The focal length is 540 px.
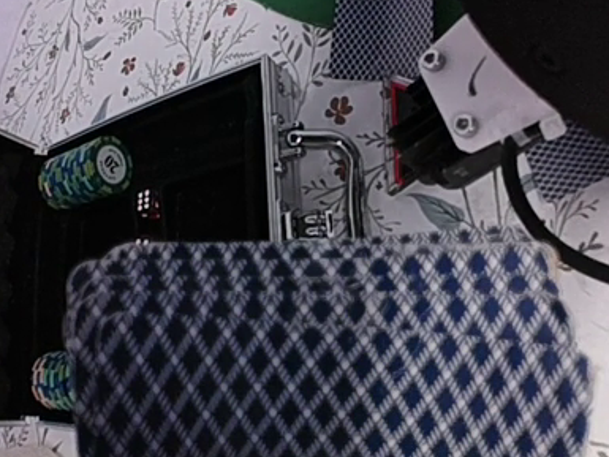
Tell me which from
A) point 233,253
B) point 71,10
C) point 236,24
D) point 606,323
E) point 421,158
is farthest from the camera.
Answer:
point 71,10

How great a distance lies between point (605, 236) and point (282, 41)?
223 mm

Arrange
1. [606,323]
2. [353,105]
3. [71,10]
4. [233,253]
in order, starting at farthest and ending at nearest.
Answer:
[71,10], [353,105], [606,323], [233,253]

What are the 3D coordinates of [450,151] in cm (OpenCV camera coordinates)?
(4.5, -2.4, 16.1)

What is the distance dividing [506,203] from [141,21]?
1.059 feet

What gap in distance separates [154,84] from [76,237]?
125mm

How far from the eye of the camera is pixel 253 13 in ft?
1.134

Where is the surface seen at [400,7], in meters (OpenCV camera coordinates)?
(0.054, -0.125, 0.283)

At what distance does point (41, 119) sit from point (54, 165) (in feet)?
0.443

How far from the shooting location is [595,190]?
8.71 inches

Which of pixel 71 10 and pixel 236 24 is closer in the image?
pixel 236 24

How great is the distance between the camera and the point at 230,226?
304 mm

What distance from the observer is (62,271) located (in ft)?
1.157

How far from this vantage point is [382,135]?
11.04 inches

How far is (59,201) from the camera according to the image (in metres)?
0.351

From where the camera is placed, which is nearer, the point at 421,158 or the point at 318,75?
the point at 421,158

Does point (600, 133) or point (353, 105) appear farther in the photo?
point (353, 105)

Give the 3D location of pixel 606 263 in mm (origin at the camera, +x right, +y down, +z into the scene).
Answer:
(133, 16, 212)

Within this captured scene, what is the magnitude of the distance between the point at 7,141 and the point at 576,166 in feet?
1.189

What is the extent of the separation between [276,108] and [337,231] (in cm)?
7.4

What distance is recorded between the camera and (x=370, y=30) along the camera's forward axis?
291mm

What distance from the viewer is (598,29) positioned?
0.186 ft

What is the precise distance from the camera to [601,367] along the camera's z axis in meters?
0.205
